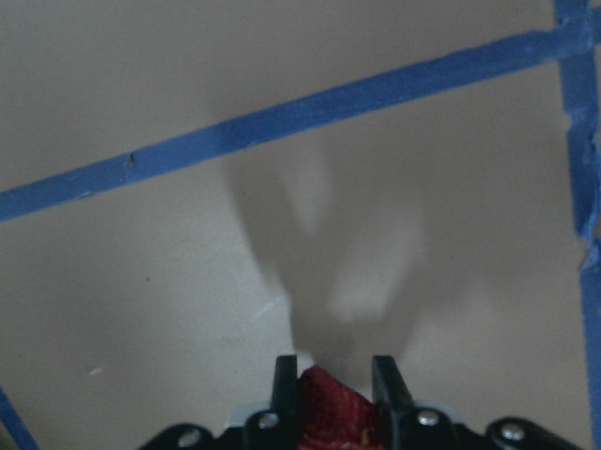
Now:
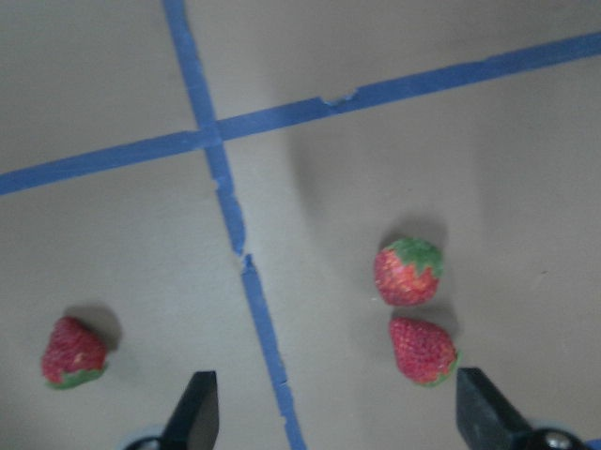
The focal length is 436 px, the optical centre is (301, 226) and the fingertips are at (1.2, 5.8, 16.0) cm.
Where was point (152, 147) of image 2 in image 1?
[473, 62]
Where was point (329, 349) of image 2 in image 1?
out of view
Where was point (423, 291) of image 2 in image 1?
out of view
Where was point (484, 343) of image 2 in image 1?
out of view
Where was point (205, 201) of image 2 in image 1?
[544, 151]
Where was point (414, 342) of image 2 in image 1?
out of view
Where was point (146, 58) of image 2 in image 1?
out of view
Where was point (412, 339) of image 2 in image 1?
out of view
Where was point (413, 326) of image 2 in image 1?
out of view
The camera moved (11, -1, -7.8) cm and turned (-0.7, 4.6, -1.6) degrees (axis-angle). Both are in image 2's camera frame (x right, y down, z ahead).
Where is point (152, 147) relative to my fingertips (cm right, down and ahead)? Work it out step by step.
Match in image 1: (473, 62)
Lens distortion: small
Corrected for the turn = (473, 62) rotated by (0.7, -4.6, 1.6) degrees = (439, 65)
Parallax in x = 439 − 152 = 287 px
Pixels from centre = 439 − 301 = 138 px
Depth = (focal length × move right − pixels from centre × move ahead) / parallax = (436 × 11 − 138 × (-7.8)) / 287 = (4796 − (-1076.4)) / 287 = 5872.4 / 287 = 20.5 cm
Right of the camera = (x − centre x) × depth / focal length = (152 − 301) × 20.5 / 436 = -7.0 cm
Down from the camera = (y − centre y) × depth / focal length = (147 − 226) × 20.5 / 436 = -3.7 cm
From the fingertips = (right, down, depth) − fingertips = (-7.0, -3.7, 20.5) − (1.2, 5.8, 16.0) = (-8.2, -9.5, 4.5) cm
Is that point where the fingertips would close? no
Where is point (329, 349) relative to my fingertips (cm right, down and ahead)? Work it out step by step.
Match in image 1: out of view, so can't triangulate
Estimated depth ≈ 24.3 cm
Right of the camera = (x − centre x) × depth / focal length = (329 − 301) × 24.3 / 436 = 1.6 cm
Down from the camera = (y − centre y) × depth / focal length = (349 − 226) × 24.3 / 436 = 6.9 cm
From the fingertips = (right, down, depth) − fingertips = (1.6, 6.9, 24.3) − (1.2, 5.8, 16.0) = (0.4, 1.1, 8.3) cm
Is that point where the fingertips would close? no
